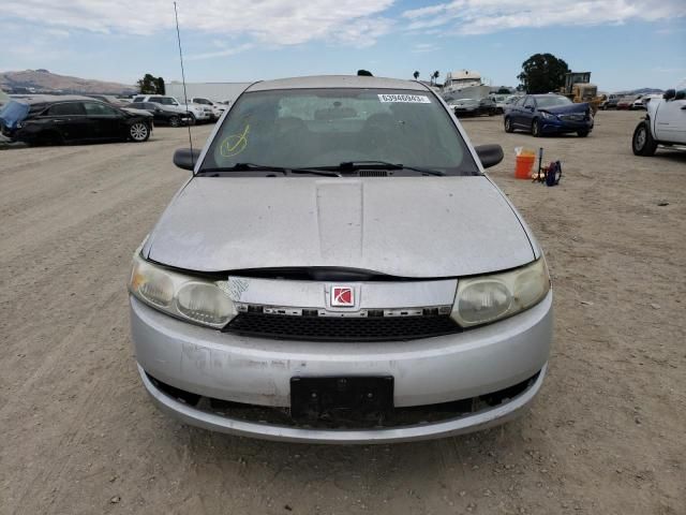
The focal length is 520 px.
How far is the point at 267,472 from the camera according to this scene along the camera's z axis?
213 cm

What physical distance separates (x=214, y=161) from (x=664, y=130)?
35.6 feet

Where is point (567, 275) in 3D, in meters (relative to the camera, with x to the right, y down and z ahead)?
(1.92, 0.15, 4.43)

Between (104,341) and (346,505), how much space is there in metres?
1.98

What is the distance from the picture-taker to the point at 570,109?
16.7 meters

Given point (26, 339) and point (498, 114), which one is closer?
point (26, 339)

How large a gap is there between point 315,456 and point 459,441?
649 mm

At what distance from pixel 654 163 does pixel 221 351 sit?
11.7 meters

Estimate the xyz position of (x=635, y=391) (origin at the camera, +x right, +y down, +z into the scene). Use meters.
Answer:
(1.53, 0.70, 2.71)

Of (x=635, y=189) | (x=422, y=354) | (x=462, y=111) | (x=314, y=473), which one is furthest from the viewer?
(x=462, y=111)

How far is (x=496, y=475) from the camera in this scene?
2117 millimetres

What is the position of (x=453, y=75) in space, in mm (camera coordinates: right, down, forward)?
(8574, -14041, 40000)

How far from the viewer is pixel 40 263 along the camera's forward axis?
467cm

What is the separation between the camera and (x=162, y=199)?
752 cm

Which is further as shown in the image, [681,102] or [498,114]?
[498,114]

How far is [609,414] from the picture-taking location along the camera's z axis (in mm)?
2510

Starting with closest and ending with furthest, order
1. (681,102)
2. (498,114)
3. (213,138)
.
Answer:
(213,138), (681,102), (498,114)

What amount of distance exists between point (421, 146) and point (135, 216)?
4.62m

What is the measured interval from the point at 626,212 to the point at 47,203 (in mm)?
7863

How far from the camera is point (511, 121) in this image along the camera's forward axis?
18984 mm

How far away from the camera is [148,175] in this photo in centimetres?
973

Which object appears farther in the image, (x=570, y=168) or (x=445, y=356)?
(x=570, y=168)

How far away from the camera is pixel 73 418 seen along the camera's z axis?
8.09ft
